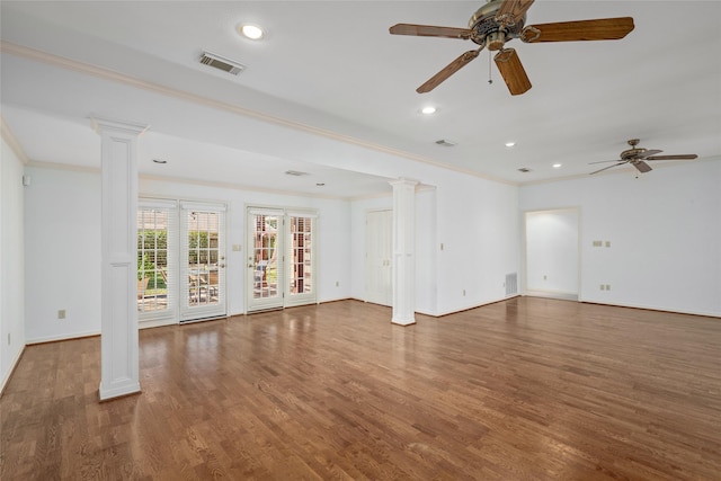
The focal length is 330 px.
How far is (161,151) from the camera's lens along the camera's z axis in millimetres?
4082

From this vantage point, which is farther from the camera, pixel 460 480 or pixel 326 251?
pixel 326 251

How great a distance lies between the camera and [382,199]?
24.6 ft

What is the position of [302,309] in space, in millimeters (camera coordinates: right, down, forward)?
(-1229, 1455, 7035)

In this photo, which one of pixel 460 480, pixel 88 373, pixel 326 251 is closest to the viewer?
pixel 460 480

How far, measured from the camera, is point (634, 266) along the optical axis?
6.60 m

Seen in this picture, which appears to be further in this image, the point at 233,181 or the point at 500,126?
the point at 233,181

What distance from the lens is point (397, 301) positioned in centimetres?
561

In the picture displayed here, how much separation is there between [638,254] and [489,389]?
559 cm

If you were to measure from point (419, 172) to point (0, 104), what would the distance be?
4793 mm

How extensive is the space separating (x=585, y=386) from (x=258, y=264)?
222 inches

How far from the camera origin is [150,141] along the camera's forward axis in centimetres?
368

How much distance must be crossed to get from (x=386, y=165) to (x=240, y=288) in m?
3.76

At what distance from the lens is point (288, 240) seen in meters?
7.18

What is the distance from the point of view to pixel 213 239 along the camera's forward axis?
6203 mm

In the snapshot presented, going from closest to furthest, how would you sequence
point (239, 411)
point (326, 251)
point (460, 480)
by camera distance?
point (460, 480)
point (239, 411)
point (326, 251)

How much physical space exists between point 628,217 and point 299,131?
22.2 ft

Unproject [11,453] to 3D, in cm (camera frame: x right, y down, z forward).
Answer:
(-233, 142, 222)

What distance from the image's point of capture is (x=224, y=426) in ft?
8.33

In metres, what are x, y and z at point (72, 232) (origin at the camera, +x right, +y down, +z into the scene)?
(-4.17, -0.11, 4.82)

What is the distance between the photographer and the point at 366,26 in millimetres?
2268

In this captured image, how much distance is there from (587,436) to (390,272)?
4967mm

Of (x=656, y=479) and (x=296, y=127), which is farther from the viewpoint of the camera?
(x=296, y=127)
